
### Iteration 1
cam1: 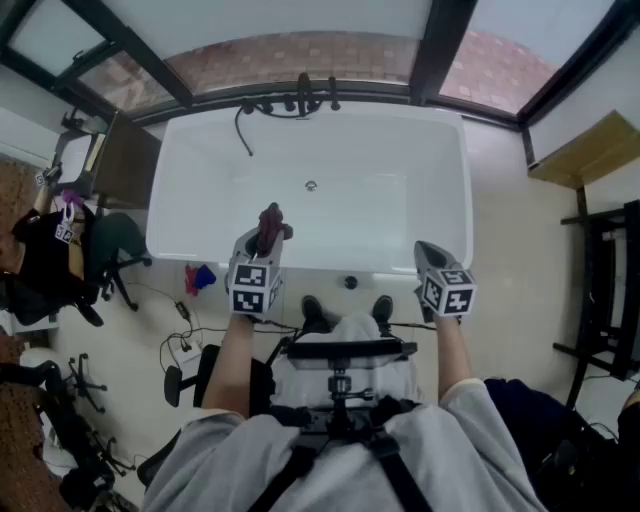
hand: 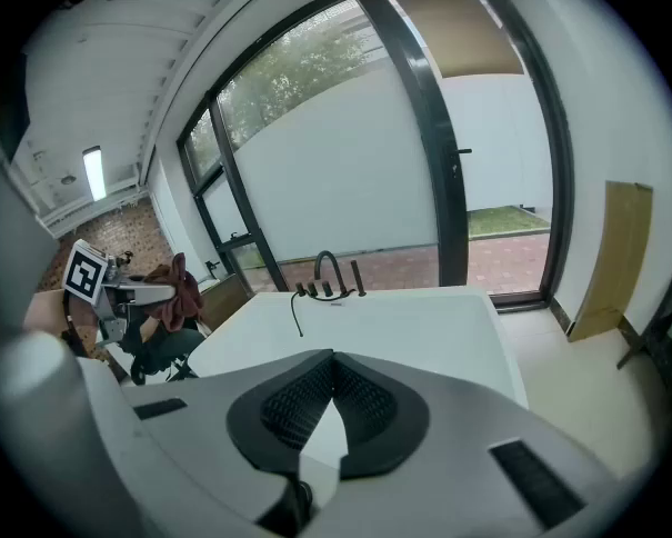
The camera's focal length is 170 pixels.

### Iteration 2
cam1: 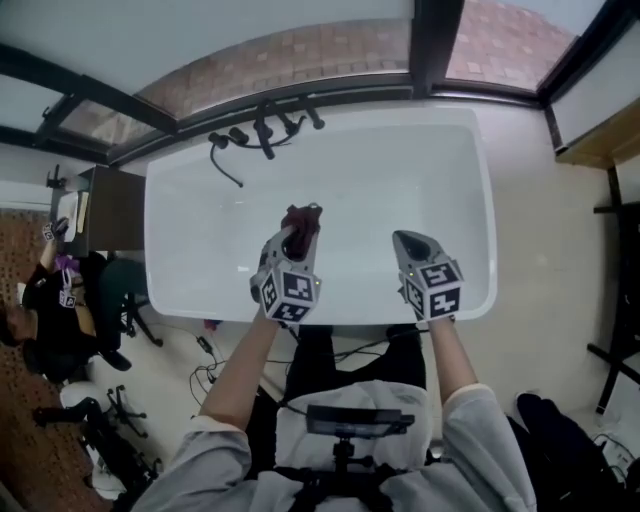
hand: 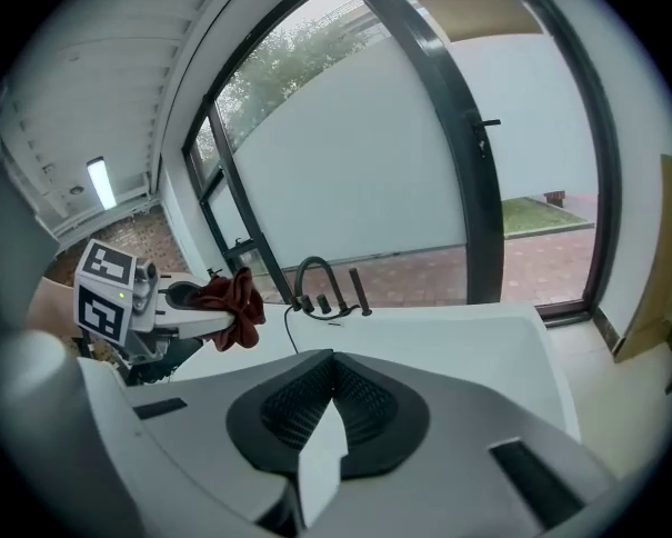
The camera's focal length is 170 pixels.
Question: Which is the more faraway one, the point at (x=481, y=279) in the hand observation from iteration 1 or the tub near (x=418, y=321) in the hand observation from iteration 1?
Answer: the point at (x=481, y=279) in the hand observation from iteration 1

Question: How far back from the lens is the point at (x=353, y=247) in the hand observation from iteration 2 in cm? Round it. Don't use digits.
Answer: one hundred nine centimetres

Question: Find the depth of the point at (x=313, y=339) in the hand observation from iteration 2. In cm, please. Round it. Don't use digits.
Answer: eighty-one centimetres

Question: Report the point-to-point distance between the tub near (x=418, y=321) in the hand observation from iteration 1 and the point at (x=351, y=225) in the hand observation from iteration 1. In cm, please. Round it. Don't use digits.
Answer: eighty centimetres

